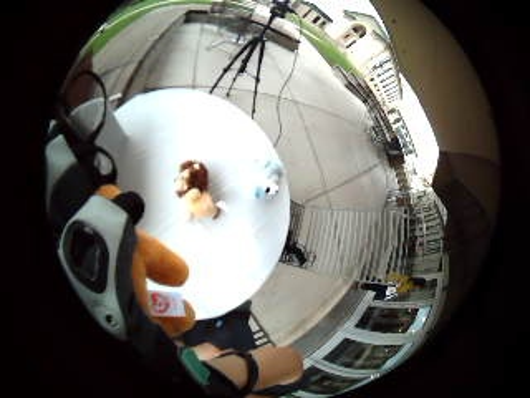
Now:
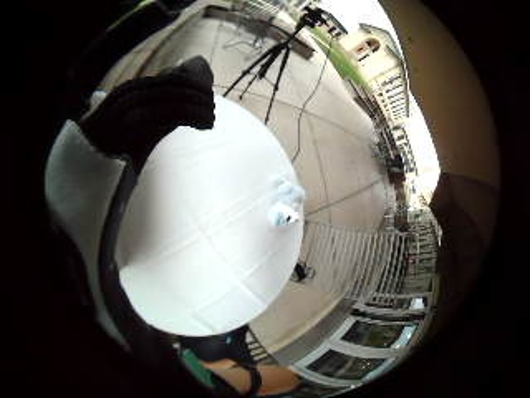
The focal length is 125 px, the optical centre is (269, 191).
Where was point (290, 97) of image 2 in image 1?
[277, 89]
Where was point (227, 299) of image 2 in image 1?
[217, 275]
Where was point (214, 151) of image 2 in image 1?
[197, 138]
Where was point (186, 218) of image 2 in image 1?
[175, 196]
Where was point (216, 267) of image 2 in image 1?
[203, 241]
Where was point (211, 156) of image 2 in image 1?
[195, 142]
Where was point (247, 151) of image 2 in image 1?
[227, 135]
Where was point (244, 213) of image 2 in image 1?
[227, 189]
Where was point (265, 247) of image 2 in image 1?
[251, 222]
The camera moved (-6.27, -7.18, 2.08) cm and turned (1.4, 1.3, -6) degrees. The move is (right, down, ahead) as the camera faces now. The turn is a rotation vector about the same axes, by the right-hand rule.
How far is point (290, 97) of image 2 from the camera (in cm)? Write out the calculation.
Match in image 1: (277, 89)
Lens distortion: too large to triangulate
Estimated depth: about 168.6 cm
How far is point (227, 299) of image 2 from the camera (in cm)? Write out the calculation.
Match in image 1: (217, 275)
Lens distortion: too large to triangulate
Estimated depth: about 26.9 cm
